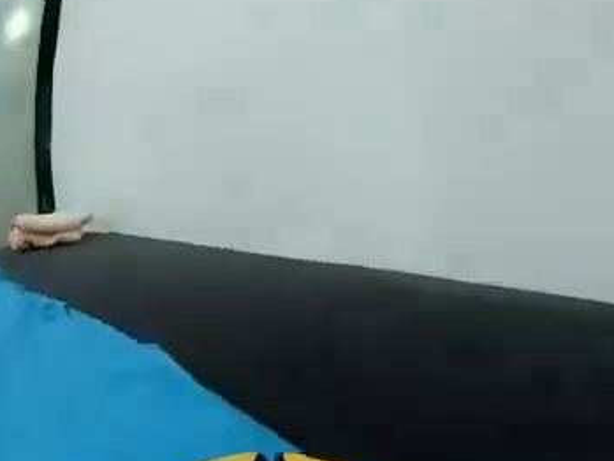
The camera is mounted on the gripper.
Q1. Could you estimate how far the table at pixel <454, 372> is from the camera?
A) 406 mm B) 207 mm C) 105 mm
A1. B) 207 mm

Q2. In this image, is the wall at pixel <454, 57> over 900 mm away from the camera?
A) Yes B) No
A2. B) No

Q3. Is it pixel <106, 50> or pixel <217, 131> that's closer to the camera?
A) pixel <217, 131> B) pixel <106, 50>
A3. A) pixel <217, 131>

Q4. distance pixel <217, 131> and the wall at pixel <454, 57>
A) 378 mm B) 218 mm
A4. A) 378 mm

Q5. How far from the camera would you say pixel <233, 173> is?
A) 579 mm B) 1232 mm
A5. A) 579 mm

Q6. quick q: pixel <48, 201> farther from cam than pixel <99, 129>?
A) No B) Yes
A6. B) Yes

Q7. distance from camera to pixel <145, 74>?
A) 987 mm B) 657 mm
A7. B) 657 mm

